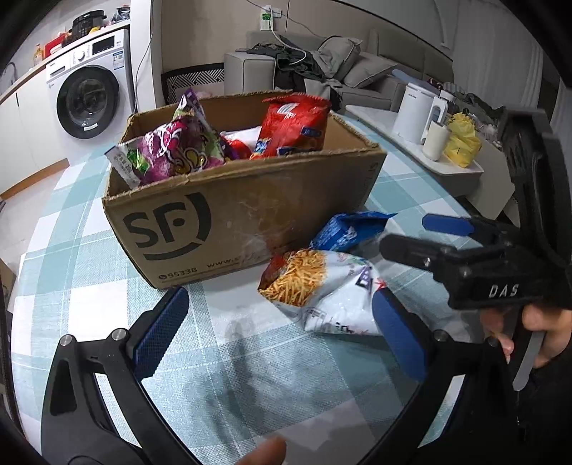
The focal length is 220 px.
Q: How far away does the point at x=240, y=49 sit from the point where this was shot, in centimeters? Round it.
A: 146 cm
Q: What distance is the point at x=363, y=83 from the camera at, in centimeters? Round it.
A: 155 cm
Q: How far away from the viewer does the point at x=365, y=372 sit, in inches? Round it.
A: 6 in
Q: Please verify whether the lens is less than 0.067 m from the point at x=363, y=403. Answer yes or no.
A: no
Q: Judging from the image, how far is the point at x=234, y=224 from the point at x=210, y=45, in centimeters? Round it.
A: 219 cm
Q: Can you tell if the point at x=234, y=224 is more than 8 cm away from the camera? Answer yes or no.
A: yes
